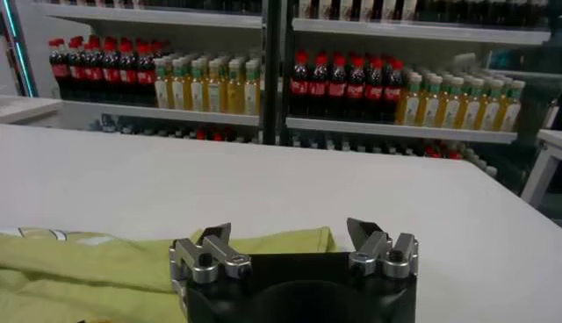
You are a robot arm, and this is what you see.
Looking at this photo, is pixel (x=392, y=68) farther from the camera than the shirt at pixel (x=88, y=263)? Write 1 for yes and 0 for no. 1
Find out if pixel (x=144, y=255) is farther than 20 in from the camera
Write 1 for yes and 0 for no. 0
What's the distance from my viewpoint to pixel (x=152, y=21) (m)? It's 1.056 m away.
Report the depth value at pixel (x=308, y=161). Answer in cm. Somewhere near 60.1 cm.
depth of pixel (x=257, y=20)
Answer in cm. About 103.1 cm.
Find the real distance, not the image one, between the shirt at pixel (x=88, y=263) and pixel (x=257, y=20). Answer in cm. Around 95.8 cm, point to point.
